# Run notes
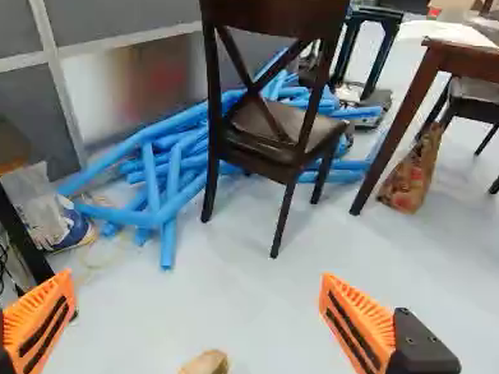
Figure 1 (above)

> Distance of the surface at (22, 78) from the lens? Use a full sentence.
The surface at (22, 78) lies at roughly 101.8cm from the camera.
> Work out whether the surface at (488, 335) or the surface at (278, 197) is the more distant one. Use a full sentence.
As for the surface at (488, 335) and the surface at (278, 197), the farther away is the surface at (278, 197).
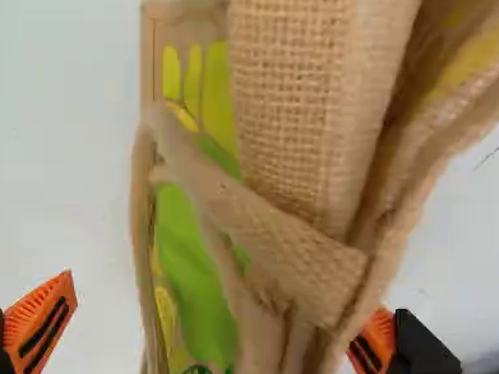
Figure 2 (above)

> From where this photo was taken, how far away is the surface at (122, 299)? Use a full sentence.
The depth at the surface at (122, 299) is 38.7cm.
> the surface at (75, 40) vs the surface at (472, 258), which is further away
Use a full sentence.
Between the surface at (472, 258) and the surface at (75, 40), the one that lies farther from the camera is the surface at (472, 258).
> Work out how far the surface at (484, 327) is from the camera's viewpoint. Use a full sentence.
Relative to the camera, the surface at (484, 327) sits at a depth of 48.0cm.
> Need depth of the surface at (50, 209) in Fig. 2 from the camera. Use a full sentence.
Measured from the camera, the surface at (50, 209) in Fig. 2 is 33.5cm away.
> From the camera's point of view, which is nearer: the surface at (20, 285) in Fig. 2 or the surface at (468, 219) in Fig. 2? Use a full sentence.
Of the surface at (20, 285) in Fig. 2 and the surface at (468, 219) in Fig. 2, the shallower in depth is the surface at (20, 285) in Fig. 2.
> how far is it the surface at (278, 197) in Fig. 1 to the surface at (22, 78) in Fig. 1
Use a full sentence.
Measured in 3D, the distance from the surface at (278, 197) in Fig. 1 to the surface at (22, 78) in Fig. 1 is 123.7cm.
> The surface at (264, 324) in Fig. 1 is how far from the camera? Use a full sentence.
Measured from the camera, the surface at (264, 324) in Fig. 1 is 105.4cm away.
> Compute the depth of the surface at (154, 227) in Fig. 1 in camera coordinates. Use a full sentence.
From where the picture was taken, the surface at (154, 227) in Fig. 1 is about 119.3cm away.
